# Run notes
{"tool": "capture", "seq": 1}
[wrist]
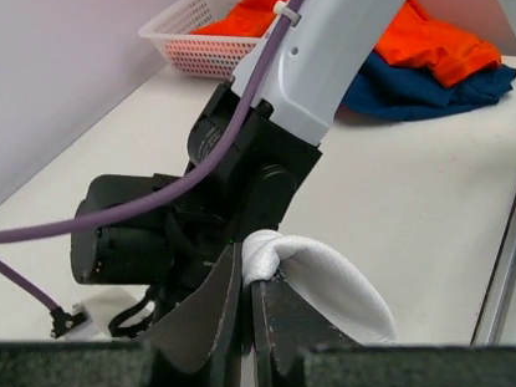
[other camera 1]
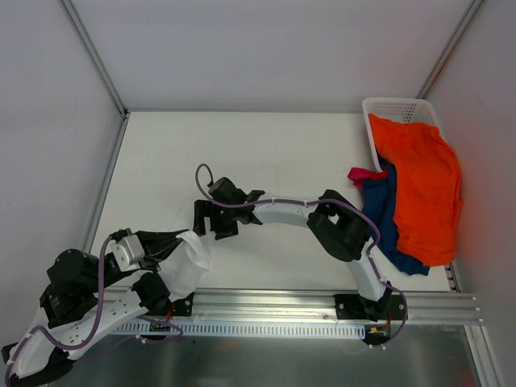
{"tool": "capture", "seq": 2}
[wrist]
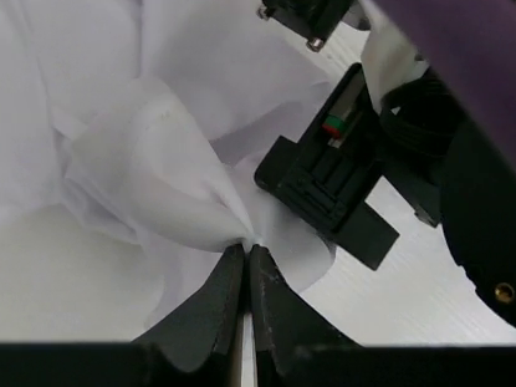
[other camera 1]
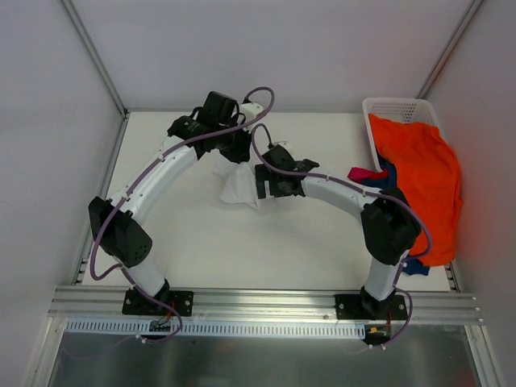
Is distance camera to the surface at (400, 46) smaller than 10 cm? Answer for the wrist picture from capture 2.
No
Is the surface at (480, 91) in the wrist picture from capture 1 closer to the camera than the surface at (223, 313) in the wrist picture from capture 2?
No
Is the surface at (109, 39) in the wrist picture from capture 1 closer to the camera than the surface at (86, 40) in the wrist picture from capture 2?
No
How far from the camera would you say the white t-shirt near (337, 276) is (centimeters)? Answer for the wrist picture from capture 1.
Roughly 15 cm
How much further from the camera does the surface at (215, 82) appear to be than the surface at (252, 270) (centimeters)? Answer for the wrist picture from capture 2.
Roughly 23 cm
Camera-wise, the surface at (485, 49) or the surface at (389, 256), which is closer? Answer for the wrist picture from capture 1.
The surface at (389, 256)
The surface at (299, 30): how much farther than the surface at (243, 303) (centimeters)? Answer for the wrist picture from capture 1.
Roughly 18 cm
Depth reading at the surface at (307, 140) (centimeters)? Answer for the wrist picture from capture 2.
Roughly 19 cm
